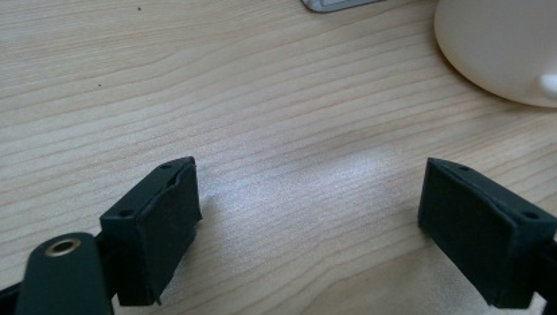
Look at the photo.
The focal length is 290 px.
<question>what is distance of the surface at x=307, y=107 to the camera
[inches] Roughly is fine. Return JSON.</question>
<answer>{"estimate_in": 5}</answer>
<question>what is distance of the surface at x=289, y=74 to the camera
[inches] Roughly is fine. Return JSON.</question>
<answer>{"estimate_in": 5}</answer>
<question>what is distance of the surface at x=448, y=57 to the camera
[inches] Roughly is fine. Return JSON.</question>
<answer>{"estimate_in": 5}</answer>
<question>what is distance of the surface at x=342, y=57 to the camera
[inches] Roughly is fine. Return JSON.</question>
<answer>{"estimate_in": 6}</answer>
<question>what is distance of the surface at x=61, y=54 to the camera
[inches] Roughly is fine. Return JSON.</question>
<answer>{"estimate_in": 6}</answer>
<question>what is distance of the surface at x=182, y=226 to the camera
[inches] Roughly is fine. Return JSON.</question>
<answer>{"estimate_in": 3}</answer>
